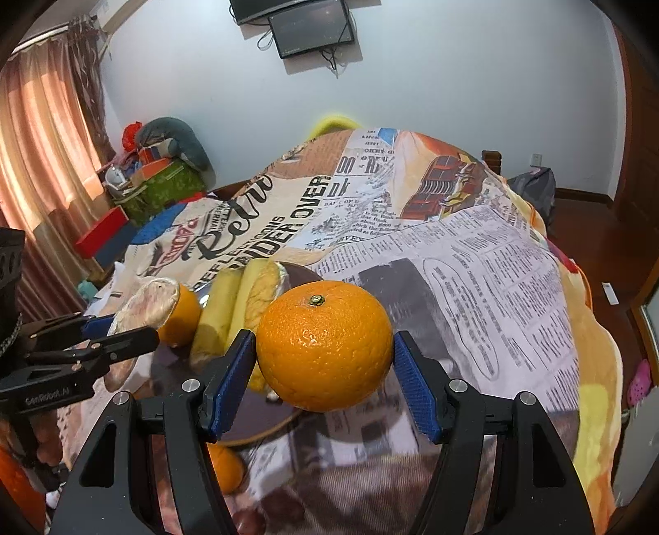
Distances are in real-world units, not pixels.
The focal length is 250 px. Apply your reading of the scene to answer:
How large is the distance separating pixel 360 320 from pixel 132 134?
7.187 feet

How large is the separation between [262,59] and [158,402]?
62.29 inches

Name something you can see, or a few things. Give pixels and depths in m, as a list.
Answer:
- newspaper-print blanket (473, 255): 0.229 m
- plate (263, 416): 0.162 m

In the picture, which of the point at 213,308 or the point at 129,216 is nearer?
the point at 213,308

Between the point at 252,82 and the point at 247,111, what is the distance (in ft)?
0.62

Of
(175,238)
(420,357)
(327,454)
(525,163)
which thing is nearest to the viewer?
(420,357)

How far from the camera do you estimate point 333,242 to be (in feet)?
1.04

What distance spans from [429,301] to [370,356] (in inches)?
5.10

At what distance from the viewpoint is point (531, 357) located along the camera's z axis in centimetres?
15.0

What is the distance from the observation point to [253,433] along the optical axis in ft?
0.48

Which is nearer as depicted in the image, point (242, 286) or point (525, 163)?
point (242, 286)

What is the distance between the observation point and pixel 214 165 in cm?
155.6

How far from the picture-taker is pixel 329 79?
107.1 centimetres

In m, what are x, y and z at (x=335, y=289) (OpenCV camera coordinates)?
(0.006, 0.008, 0.117)

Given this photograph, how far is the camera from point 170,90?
1.16 meters

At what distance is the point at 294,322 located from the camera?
4.08 inches

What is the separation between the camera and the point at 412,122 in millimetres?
1154

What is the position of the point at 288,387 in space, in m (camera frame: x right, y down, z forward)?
(-0.014, 0.048, 0.098)
